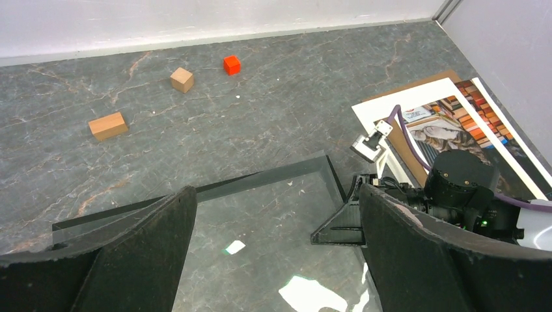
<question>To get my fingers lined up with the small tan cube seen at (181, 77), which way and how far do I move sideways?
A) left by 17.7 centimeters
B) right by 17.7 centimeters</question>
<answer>A</answer>
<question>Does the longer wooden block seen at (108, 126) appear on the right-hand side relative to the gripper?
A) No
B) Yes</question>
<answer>A</answer>
